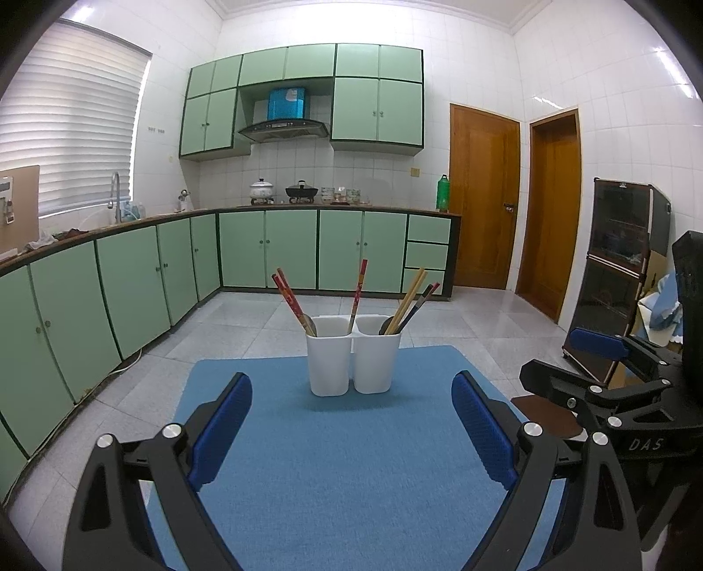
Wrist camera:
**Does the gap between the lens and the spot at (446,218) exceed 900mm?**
Yes

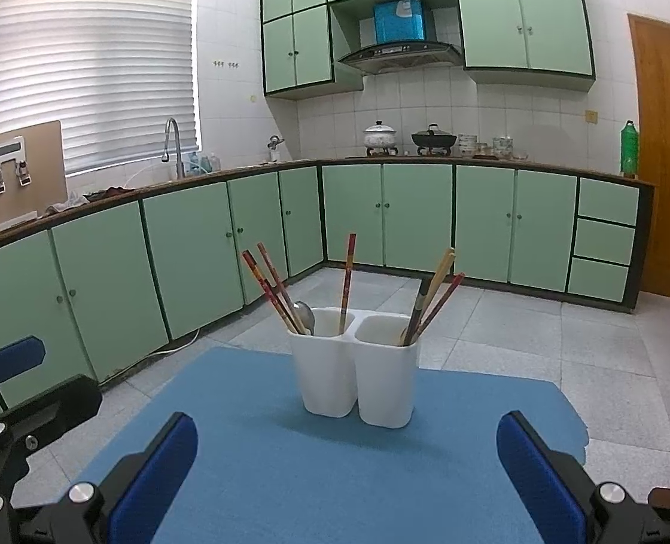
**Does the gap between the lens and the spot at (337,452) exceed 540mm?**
No

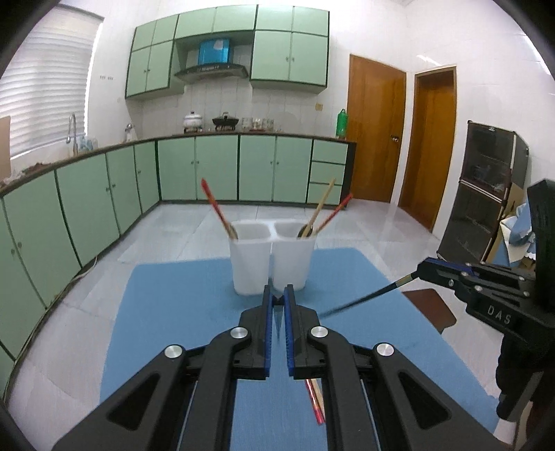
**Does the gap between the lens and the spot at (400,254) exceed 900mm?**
Yes

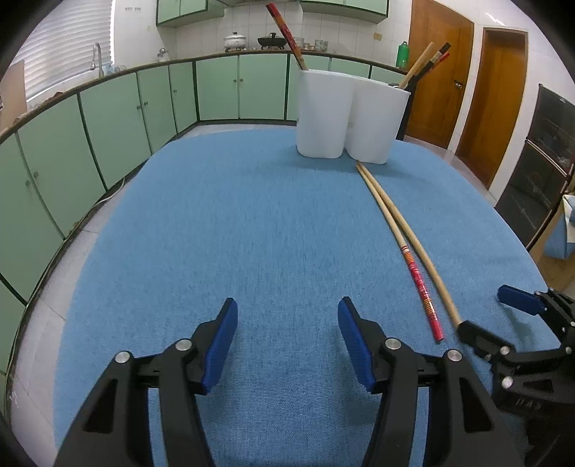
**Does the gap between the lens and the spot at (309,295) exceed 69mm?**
Yes

